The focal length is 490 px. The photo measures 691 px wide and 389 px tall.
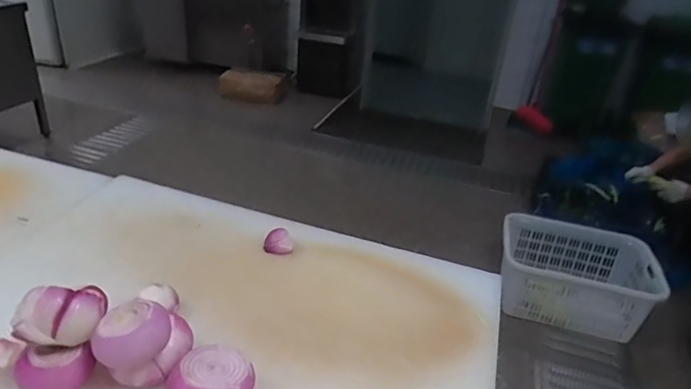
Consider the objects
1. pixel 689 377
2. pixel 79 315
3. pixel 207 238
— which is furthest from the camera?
pixel 689 377

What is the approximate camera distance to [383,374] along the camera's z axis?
684 millimetres

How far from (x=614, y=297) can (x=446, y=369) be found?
1304 millimetres

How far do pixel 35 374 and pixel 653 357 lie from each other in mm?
1900

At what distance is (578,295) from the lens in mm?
1755

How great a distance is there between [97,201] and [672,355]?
190.9cm

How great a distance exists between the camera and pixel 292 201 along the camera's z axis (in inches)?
91.59

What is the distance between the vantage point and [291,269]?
81.4 centimetres

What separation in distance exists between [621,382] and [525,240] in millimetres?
625

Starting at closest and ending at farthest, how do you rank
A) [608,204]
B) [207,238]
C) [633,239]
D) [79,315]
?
1. [79,315]
2. [207,238]
3. [633,239]
4. [608,204]

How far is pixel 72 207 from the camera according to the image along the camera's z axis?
2.896 ft

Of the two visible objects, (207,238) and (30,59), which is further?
(30,59)

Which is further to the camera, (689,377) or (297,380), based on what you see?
(689,377)

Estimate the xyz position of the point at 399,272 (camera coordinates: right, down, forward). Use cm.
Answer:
(9.3, 13.3, 84.4)

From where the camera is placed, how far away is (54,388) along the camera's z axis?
1.871 feet

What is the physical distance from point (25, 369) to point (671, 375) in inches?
75.38

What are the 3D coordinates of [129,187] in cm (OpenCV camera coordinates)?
(-41.6, -1.3, 95.0)

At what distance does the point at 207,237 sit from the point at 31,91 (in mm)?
2190

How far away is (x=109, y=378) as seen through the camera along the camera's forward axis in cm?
59.2

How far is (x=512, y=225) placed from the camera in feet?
6.70

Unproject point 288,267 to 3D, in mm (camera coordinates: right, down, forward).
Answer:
(-94, 122, 816)

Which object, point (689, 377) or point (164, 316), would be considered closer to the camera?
point (164, 316)

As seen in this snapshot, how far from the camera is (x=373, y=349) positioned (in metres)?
0.72
